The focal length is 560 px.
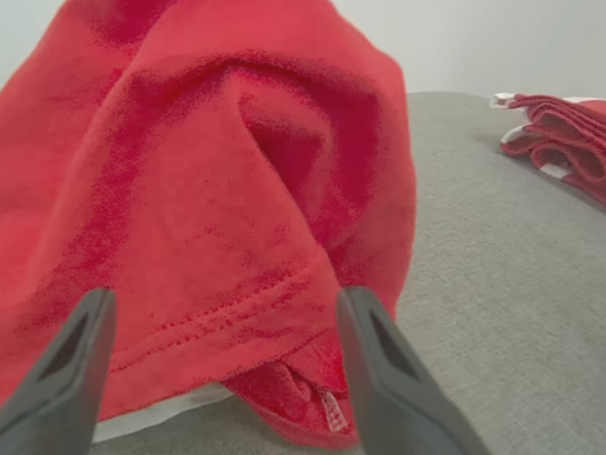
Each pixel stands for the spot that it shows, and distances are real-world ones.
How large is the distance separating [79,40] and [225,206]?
6.5 cm

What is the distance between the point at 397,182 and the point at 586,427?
141mm

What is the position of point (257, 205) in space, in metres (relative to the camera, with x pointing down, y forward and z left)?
(-0.005, 0.134, 0.011)

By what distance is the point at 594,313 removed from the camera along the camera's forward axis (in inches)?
11.51

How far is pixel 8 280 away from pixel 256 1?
3.94 inches

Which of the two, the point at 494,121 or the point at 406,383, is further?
the point at 494,121

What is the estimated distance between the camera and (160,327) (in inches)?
5.40

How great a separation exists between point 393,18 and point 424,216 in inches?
19.07

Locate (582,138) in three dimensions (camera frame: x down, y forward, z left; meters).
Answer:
(-0.059, 0.408, -0.187)

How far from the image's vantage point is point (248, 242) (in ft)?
0.443

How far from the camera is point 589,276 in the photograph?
32.1 centimetres

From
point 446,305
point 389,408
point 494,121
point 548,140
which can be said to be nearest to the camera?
point 389,408

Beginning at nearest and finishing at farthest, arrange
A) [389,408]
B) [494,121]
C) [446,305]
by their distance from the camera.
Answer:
[389,408] → [446,305] → [494,121]

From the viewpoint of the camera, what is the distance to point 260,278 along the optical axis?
0.445 feet

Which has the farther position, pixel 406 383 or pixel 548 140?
pixel 548 140

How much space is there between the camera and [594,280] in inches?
12.61

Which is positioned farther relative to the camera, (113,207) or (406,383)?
(113,207)

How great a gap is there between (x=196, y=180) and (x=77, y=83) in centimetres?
4.9

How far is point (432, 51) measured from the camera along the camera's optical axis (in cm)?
81.6

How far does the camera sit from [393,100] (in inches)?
6.01

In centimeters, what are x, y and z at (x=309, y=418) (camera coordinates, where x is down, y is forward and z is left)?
(6.4, 18.1, -0.3)

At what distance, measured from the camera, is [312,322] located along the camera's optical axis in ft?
0.450
